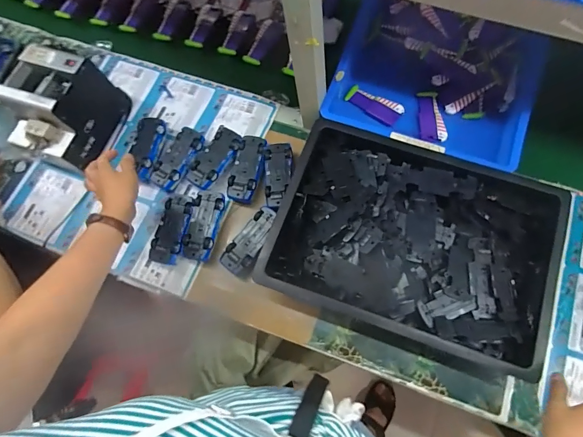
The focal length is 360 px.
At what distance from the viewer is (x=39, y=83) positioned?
704mm

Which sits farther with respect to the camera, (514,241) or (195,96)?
(195,96)

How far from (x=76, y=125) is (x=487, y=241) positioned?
2.523 feet

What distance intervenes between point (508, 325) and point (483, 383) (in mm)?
122

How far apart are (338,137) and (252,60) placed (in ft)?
0.996

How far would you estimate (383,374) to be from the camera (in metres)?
0.588

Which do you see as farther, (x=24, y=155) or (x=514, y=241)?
(x=24, y=155)

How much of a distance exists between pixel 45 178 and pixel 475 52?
932 mm

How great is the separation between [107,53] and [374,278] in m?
0.787

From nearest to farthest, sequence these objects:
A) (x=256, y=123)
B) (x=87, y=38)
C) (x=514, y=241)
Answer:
(x=514, y=241), (x=256, y=123), (x=87, y=38)

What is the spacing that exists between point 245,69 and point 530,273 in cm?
68.9

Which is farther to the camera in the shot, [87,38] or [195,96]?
[87,38]

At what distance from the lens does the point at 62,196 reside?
76.9 centimetres

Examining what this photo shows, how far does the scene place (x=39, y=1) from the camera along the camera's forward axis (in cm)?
91.8

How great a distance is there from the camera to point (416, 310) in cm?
55.0

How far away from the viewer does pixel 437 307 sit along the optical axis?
1.802ft

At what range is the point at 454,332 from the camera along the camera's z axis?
1.690ft

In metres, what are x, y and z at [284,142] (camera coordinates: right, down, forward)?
(-0.012, -0.151, 0.715)

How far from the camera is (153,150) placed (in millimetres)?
730

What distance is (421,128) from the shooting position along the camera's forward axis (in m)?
0.706

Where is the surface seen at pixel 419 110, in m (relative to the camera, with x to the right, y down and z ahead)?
(0.271, -0.227, 0.729)

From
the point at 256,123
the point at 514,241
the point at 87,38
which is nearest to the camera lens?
the point at 514,241

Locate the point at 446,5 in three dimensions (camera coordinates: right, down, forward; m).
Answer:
(0.193, -0.265, 0.428)
